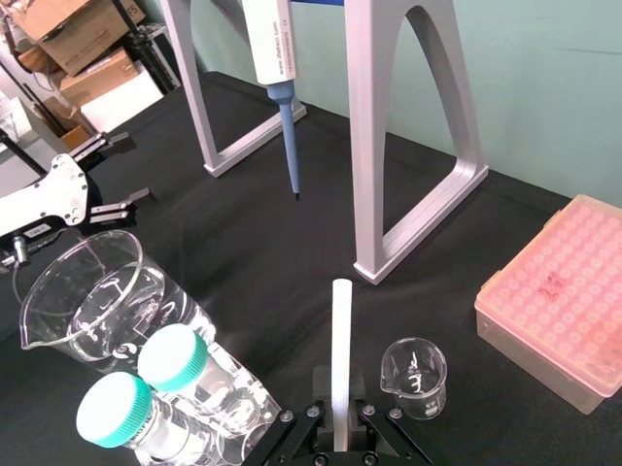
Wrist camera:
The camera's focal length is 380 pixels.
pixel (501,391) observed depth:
0.25 m
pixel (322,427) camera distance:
0.14 m
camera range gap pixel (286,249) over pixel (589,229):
0.14 m
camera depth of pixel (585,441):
0.22 m
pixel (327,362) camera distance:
0.30 m
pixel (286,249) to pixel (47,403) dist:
0.27 m
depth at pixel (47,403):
0.36 m
